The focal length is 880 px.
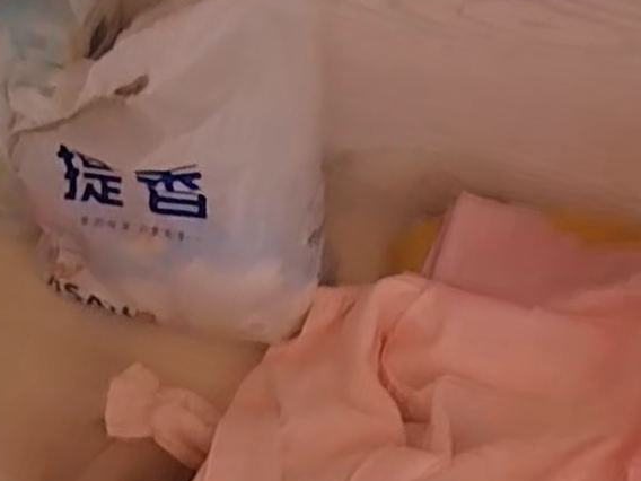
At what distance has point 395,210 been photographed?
2.556 ft

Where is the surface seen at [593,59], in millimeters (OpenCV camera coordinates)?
(185, -124, 633)

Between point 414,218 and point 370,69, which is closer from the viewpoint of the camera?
point 370,69

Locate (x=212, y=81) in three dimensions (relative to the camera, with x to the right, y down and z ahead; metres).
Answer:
(-0.072, -0.106, 0.581)

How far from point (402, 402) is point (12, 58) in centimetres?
39.1

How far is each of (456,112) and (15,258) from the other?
0.403 m

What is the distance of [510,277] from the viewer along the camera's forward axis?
0.652m

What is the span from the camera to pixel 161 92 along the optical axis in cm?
58.1

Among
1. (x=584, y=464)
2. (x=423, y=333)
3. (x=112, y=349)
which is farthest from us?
(x=112, y=349)

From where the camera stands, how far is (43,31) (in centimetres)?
64.1

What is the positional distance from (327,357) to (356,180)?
0.173 m

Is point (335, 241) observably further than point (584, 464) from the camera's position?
Yes

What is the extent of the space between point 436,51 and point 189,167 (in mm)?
208

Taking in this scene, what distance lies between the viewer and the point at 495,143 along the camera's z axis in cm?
70.9

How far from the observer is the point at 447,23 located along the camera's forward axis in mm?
643

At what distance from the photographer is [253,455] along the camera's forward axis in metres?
0.553

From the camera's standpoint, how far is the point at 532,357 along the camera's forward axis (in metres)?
0.624

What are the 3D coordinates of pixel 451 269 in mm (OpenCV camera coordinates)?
(96, 21, 670)

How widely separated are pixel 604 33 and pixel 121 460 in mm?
428

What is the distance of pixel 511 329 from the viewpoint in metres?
0.639

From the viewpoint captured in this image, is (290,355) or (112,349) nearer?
(290,355)

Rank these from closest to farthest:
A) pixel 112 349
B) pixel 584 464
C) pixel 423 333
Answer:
pixel 584 464 → pixel 423 333 → pixel 112 349

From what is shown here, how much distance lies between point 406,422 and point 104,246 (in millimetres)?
259
